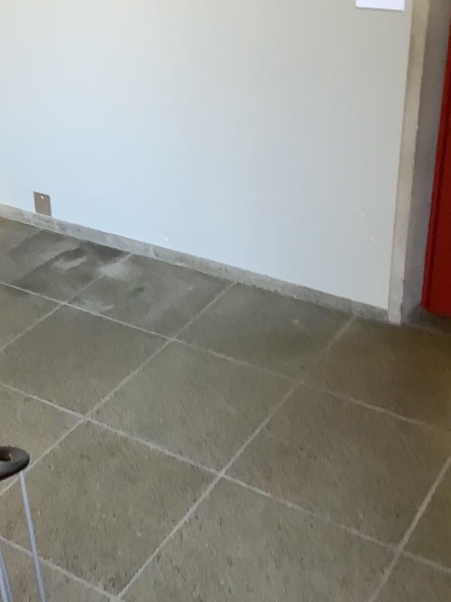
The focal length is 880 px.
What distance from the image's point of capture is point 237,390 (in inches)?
154

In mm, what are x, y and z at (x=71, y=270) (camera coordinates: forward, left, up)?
(4856, 856, 168)

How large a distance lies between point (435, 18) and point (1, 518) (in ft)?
8.64

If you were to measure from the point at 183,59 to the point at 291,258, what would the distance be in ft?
3.73

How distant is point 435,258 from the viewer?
13.8 ft

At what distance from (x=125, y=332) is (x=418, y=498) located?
1.66 metres

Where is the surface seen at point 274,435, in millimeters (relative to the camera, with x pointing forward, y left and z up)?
(3658, -199, -553)

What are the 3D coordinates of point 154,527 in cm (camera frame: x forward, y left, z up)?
(324, 26, -82)

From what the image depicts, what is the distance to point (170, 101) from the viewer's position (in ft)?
14.5

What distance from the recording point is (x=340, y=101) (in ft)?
12.9

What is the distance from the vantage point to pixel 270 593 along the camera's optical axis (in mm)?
2993

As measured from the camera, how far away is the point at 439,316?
433 centimetres

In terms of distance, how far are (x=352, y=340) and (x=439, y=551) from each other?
1.30 meters

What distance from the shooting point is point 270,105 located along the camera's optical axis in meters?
4.14

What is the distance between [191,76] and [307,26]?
703mm

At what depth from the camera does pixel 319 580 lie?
3032mm

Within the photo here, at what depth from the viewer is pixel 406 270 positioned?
13.8 feet
